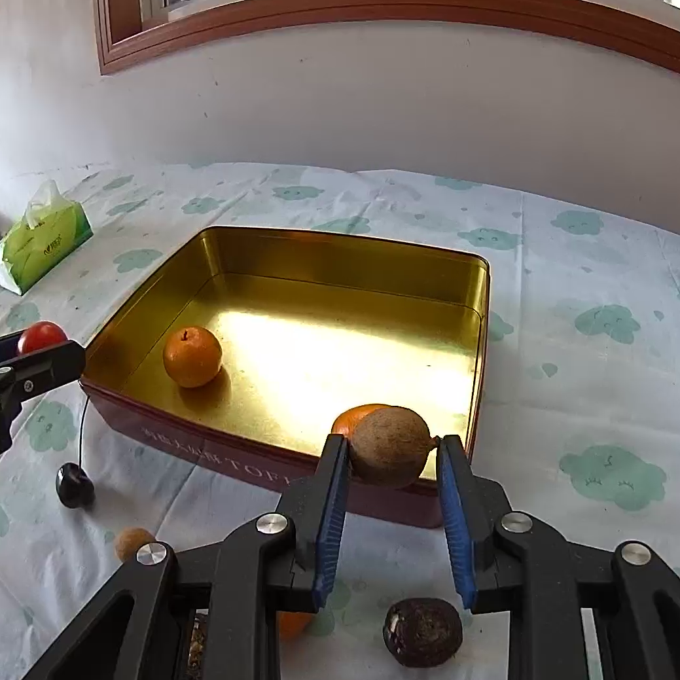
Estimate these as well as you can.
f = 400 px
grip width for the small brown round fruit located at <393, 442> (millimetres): 23
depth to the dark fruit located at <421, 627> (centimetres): 13.4
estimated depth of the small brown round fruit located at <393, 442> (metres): 0.110
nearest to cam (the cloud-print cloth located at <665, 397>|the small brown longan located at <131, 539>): small brown longan
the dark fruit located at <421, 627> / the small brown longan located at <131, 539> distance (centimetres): 14.2
